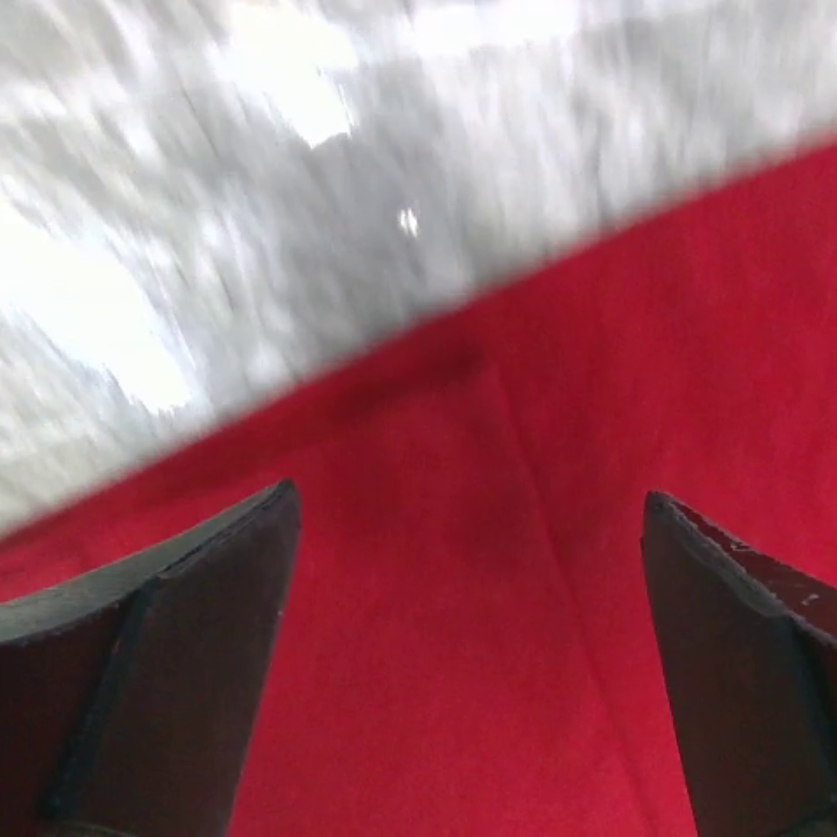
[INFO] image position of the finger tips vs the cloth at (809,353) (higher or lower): Lower.
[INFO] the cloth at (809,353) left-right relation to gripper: Right.
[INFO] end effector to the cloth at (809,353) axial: 2.9 in.
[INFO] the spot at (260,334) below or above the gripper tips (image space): Above.
